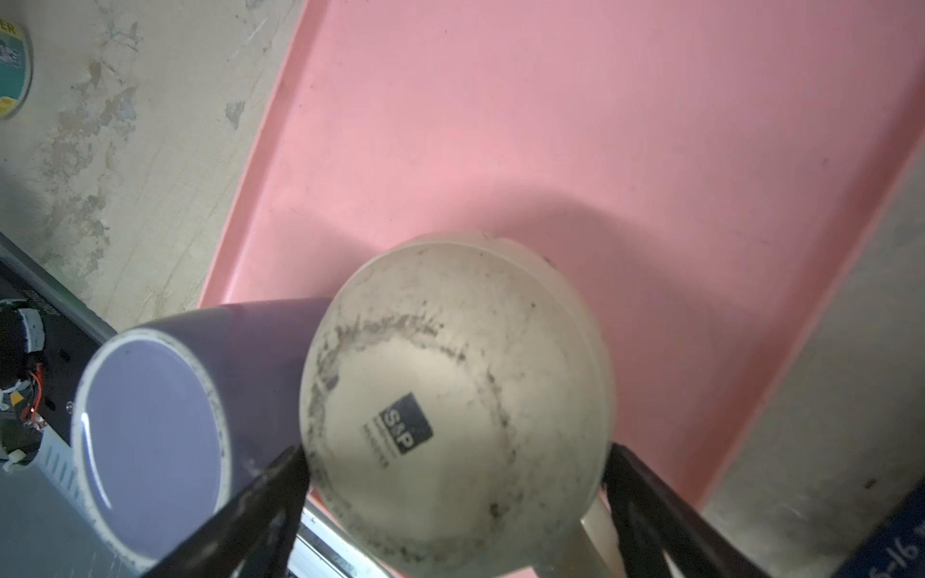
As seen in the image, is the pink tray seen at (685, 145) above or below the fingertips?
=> above
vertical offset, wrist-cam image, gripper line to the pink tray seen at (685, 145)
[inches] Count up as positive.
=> 3.0
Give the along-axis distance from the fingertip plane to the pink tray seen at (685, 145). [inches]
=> 3.2
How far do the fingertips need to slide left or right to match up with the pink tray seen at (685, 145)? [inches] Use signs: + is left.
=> -3.8
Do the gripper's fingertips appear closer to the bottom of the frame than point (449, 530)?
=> no
